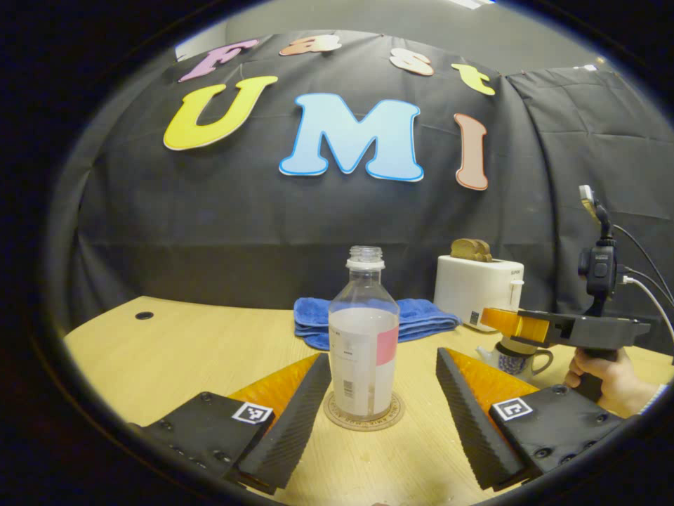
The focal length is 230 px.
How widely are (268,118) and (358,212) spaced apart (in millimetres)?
430

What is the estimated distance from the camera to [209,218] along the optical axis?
21.16 inches

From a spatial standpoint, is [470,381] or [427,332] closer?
[470,381]

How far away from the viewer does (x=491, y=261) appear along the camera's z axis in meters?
0.439

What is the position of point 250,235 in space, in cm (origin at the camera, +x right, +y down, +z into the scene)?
(-22.3, -5.2, 54.3)

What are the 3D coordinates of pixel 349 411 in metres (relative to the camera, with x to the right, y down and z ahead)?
(0.003, 0.180, 0.173)

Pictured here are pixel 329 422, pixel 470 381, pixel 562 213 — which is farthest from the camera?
pixel 562 213

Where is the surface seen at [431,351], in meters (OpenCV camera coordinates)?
(0.162, 0.201, 0.340)

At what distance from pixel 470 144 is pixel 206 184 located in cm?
81.2

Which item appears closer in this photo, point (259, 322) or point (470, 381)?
point (470, 381)

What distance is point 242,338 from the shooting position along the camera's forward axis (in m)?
0.386

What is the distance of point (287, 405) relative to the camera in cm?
7.6

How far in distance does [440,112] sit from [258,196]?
63.9 centimetres

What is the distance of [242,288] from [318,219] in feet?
0.926

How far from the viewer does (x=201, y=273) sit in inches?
21.40

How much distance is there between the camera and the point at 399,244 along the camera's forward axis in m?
0.557

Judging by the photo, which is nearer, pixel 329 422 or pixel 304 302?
pixel 329 422

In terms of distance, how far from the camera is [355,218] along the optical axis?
55.0 centimetres

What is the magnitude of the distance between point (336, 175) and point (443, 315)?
0.460 meters

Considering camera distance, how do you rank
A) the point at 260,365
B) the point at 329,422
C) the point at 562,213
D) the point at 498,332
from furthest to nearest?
the point at 562,213 → the point at 498,332 → the point at 260,365 → the point at 329,422

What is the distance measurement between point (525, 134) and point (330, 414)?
115.8 centimetres

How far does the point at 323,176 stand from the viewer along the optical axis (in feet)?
1.784

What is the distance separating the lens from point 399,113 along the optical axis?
0.542 metres
